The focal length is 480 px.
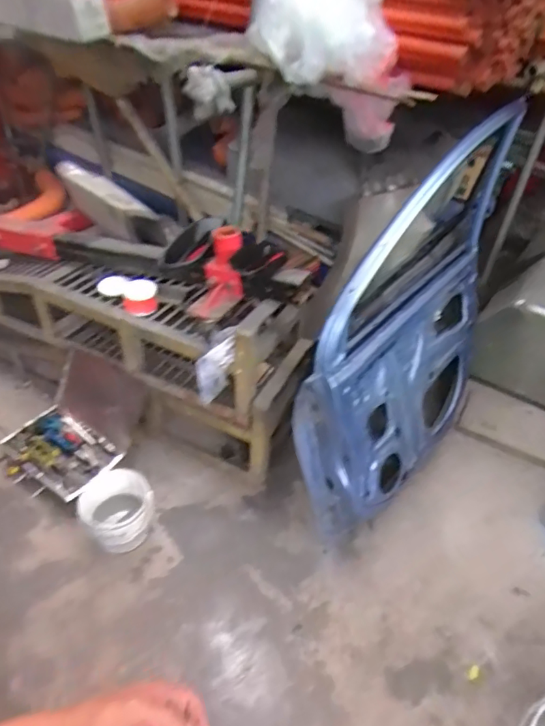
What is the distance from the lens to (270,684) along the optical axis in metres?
1.227

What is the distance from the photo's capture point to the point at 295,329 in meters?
1.644

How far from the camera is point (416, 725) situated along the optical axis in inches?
45.18

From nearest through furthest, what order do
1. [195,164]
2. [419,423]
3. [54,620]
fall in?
[54,620] → [419,423] → [195,164]

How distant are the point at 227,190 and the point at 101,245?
628 millimetres

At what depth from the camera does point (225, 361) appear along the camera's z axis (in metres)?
1.383

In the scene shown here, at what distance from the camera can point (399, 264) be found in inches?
61.86

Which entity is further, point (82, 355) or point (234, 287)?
point (82, 355)

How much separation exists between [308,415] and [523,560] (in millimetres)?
867

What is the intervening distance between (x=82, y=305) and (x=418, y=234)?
1184 millimetres

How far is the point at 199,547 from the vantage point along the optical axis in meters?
1.485

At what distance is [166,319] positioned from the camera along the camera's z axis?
5.066 ft

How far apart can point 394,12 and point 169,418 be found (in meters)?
1.376

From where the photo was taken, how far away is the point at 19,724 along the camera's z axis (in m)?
0.390

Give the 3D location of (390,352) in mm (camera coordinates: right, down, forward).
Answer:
(331, -30, 1343)

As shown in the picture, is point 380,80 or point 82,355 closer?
point 380,80

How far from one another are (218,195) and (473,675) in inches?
73.61

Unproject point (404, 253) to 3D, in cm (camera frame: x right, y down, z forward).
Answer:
(45.6, -37.8, 165.2)

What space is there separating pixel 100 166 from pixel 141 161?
0.288 meters

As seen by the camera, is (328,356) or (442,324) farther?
(442,324)

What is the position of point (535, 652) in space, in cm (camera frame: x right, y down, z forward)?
(71.5, 78.8, 129.9)

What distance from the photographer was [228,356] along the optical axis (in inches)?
54.55

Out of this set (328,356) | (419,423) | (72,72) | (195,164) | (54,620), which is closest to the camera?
(328,356)
